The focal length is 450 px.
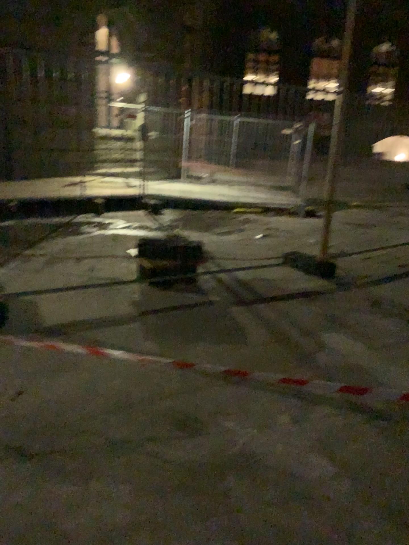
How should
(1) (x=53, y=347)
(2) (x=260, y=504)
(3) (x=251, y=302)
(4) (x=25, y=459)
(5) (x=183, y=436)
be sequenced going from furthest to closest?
(3) (x=251, y=302), (1) (x=53, y=347), (5) (x=183, y=436), (4) (x=25, y=459), (2) (x=260, y=504)

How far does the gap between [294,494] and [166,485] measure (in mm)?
523

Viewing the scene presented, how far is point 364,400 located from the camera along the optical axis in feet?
8.26

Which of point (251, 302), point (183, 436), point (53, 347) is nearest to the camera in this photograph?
point (183, 436)

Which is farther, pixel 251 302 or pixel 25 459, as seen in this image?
pixel 251 302

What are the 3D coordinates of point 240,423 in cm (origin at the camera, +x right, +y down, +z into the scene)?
(19, 79, 229)

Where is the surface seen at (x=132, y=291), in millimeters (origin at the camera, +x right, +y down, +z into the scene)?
(-646, 227, 4090)

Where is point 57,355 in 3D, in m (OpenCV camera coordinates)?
(-0.93, 0.57, 2.89)

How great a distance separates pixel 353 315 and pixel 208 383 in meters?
1.72

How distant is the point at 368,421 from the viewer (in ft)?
7.74

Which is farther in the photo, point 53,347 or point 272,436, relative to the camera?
point 53,347

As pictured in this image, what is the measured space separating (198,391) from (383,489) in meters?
1.06

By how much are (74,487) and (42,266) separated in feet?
10.5

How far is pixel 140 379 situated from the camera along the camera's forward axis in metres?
2.68

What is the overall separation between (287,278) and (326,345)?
1.51m

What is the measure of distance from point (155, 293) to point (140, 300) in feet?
0.68

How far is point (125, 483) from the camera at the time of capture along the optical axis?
1.86 m

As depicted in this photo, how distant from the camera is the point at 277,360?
2.98m

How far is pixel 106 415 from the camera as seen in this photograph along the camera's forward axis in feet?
7.58

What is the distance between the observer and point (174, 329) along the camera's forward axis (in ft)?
11.1

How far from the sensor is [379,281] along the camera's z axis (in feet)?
15.6

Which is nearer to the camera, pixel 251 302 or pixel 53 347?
pixel 53 347

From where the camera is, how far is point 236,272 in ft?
15.6
